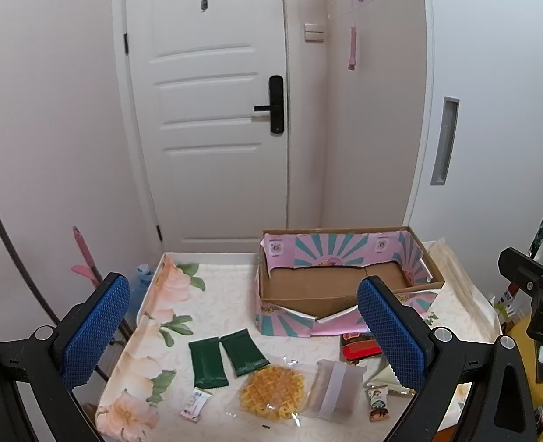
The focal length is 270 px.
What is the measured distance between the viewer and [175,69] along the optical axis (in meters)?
1.029

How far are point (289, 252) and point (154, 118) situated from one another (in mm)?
1011

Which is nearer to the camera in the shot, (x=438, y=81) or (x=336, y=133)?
(x=438, y=81)

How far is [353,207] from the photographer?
945 mm

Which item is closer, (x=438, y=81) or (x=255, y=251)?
(x=438, y=81)

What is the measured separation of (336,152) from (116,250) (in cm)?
108.8

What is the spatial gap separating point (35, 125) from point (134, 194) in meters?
0.756

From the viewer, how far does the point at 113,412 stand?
27.5cm

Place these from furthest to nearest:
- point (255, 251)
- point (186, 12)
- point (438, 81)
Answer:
point (255, 251)
point (186, 12)
point (438, 81)

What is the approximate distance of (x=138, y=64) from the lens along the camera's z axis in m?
0.990

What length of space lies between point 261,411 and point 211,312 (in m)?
0.220

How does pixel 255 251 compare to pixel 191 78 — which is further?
pixel 255 251

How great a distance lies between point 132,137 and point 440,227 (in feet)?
4.382

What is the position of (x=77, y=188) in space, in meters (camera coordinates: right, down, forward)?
(-0.713, -0.107, 0.805)

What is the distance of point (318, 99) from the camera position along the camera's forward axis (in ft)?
3.751

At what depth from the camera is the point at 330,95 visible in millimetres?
1075

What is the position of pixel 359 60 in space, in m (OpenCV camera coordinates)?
(0.286, -0.486, 0.701)

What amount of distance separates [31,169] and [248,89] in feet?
3.078

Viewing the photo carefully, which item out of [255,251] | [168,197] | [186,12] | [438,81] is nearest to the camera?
[438,81]

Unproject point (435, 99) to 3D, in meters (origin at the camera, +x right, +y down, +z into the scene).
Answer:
(0.336, -0.231, 0.427)

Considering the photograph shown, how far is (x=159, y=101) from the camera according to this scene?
43.34 inches

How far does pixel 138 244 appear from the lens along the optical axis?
52.97 inches

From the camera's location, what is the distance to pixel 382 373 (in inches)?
13.23
